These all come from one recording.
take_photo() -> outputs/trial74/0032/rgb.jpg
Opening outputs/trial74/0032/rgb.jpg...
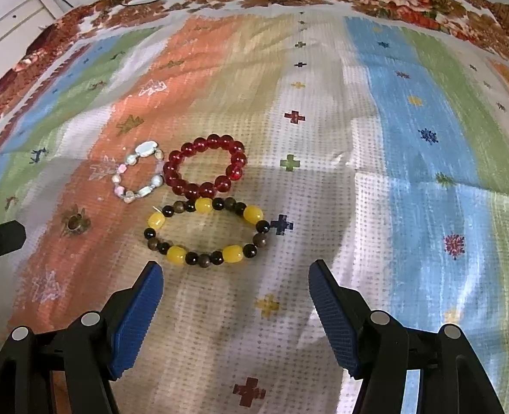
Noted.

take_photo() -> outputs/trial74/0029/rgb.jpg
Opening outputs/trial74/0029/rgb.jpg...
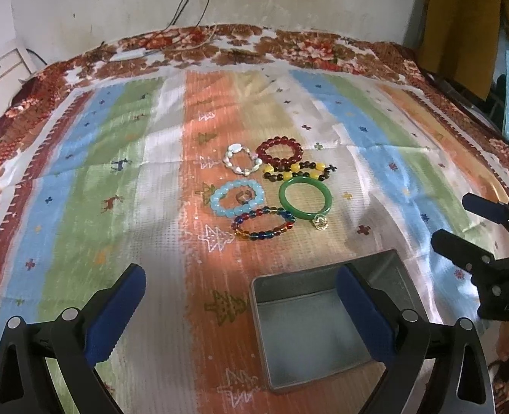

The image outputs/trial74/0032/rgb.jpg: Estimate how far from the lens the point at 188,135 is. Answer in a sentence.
The range from the camera to the point at 188,135 is 9.9 inches.

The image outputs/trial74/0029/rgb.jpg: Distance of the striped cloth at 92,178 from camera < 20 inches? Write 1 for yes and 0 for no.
1

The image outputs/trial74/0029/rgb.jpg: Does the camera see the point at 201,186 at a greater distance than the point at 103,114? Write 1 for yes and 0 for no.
0

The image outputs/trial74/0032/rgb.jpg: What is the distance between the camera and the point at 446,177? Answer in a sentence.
From the lens, the point at 446,177 is about 7.6 inches away.

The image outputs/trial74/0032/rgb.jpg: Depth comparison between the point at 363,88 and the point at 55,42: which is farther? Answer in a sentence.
Of the point at 363,88 and the point at 55,42, the camera is farther from the point at 55,42.

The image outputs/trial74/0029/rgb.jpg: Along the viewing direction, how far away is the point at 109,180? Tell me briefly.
The depth of the point at 109,180 is 12.0 inches.

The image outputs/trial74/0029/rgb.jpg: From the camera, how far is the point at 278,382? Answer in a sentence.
The z-distance from the camera to the point at 278,382 is 6.7 inches.

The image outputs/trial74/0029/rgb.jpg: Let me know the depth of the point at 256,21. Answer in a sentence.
From where the picture was taken, the point at 256,21 is about 31.4 inches away.

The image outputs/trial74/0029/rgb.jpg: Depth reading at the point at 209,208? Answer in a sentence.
Seen from the camera, the point at 209,208 lies at a depth of 11.5 inches.

